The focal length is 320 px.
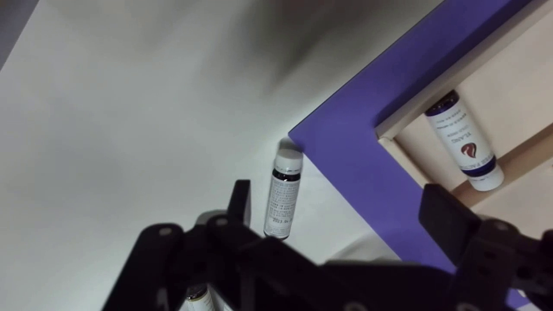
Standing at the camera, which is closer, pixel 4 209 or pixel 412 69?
pixel 412 69

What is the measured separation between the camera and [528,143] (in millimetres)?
233

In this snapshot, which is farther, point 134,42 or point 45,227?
point 45,227

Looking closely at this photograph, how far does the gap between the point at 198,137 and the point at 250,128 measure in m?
0.046

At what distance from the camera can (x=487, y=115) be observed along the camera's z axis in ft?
0.758

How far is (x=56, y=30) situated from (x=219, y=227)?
24.8 cm

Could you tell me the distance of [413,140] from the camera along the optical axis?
243mm

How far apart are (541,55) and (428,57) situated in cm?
7.1

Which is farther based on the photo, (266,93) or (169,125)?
(169,125)

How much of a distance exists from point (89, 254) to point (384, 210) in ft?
1.004

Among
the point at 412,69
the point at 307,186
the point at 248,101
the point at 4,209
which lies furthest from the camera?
the point at 4,209

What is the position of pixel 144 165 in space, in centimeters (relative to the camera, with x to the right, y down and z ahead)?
(-12.2, 0.8, 28.9)

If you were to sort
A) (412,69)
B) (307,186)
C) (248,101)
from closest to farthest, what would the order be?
(412,69) → (248,101) → (307,186)

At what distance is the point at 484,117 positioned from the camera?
0.232 metres

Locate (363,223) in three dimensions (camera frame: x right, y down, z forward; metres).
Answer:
(0.077, 0.059, 0.283)

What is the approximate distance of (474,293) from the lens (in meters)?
0.074

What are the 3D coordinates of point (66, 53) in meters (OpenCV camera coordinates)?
(-0.174, -0.085, 0.261)

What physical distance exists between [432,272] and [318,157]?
17.4 cm

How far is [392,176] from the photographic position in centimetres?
26.2

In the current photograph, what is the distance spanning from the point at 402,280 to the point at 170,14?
23.6 cm

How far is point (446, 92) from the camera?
0.216m

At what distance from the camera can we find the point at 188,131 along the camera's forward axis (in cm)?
27.1

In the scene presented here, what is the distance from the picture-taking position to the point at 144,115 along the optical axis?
27.1cm
